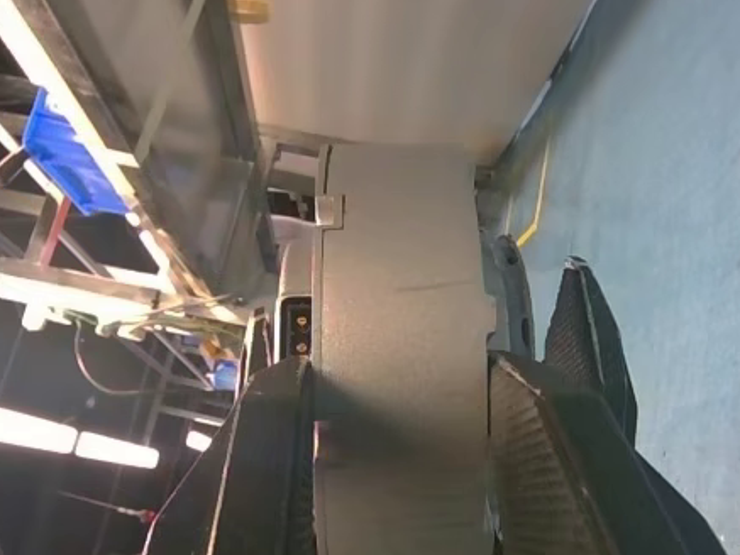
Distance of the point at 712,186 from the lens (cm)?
42.4

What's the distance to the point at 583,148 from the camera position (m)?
0.772

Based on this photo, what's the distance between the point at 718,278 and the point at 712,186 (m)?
0.066

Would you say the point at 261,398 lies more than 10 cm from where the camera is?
no

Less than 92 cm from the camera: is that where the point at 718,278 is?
yes

